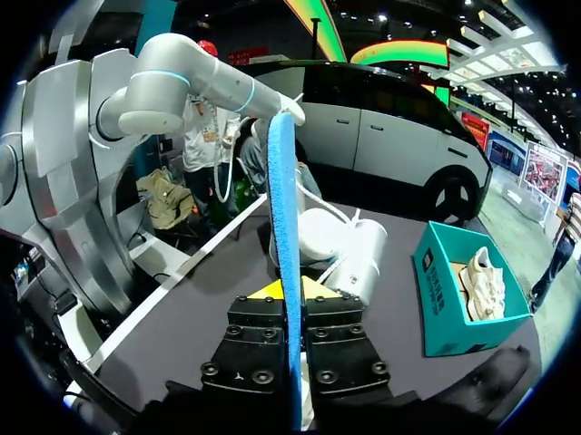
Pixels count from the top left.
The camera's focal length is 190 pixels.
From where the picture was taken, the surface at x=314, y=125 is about 232.7 centimetres away.
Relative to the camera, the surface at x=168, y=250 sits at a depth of 81.0 centimetres.
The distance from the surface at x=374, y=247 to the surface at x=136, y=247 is 112.1 centimetres.
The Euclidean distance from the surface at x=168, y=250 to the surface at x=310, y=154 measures 213.2 centimetres.
